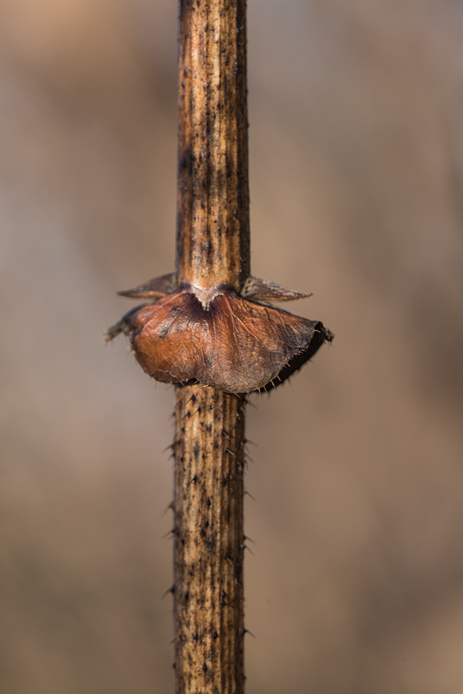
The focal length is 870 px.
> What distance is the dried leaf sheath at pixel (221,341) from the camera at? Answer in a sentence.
Seen from the camera, the dried leaf sheath at pixel (221,341) lies at a depth of 2.7 inches.
